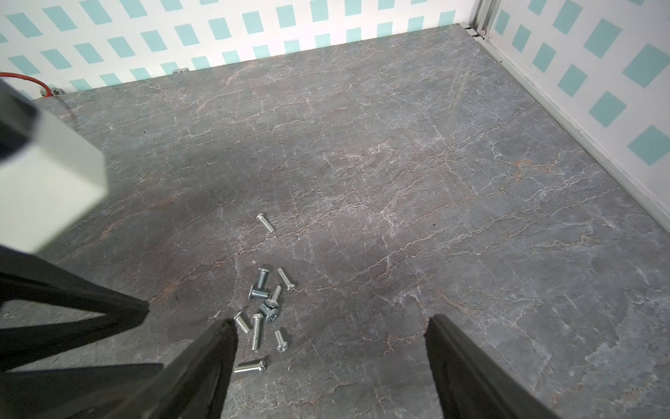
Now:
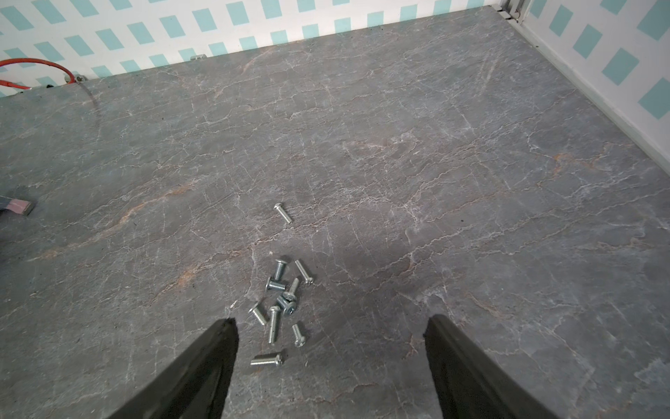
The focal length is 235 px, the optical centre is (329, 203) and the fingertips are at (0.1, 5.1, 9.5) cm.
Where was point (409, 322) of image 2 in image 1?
[386, 322]
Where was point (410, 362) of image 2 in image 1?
[387, 360]
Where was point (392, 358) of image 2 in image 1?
[370, 357]
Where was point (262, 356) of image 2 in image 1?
[246, 363]
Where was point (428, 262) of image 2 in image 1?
[403, 264]
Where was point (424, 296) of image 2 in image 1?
[399, 297]
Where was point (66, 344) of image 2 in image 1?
[43, 364]
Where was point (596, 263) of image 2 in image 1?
[551, 259]
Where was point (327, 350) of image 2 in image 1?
[309, 353]
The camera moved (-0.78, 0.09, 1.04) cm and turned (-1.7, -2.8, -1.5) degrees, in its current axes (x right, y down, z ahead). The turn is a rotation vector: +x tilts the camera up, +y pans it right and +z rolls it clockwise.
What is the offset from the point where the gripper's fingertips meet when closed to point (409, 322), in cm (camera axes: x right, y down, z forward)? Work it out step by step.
In image 1: (386, 322)
Lens distortion: small
Corrected for the turn = (386, 322) rotated by (1.7, 2.8, 1.5) degrees = (394, 316)
Shift in x = 394 - 409 = -15 px
Pixels from centre = 394 - 329 = 65 px
Depth = (focal length * move right - pixels from centre * move ahead) / shift = (235 * (-0.78) - 65 * 1.04) / (-15) = (-183.3 - 67.6) / (-15) = -250.9 / (-15) = 16.7 cm
Right of the camera: about 5.7 cm
Down from the camera: about 7.9 cm
From the fingertips = (right, down, depth) - fingertips = (5.7, 7.9, 16.7) - (0.1, 5.1, 9.5) = (5.6, 2.8, 7.2) cm
Is that point where the fingertips would close? no
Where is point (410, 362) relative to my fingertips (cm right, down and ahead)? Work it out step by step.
In image 1: (387, 360)
Lens distortion: small
Corrected for the turn = (387, 360) rotated by (1.7, 2.8, 1.5) degrees = (394, 354)
Shift in x = 394 - 410 = -16 px
Pixels from centre = 394 - 329 = 65 px
Depth = (focal length * move right - pixels from centre * move ahead) / shift = (235 * (-0.78) - 65 * 1.04) / (-16) = (-183.3 - 67.6) / (-16) = -250.9 / (-16) = 15.7 cm
Right of the camera: about 5.4 cm
Down from the camera: about 10.0 cm
From the fingertips = (right, down, depth) - fingertips = (5.4, 10.0, 15.7) - (0.1, 5.1, 9.5) = (5.3, 4.9, 6.2) cm
Is that point where the fingertips would close? no
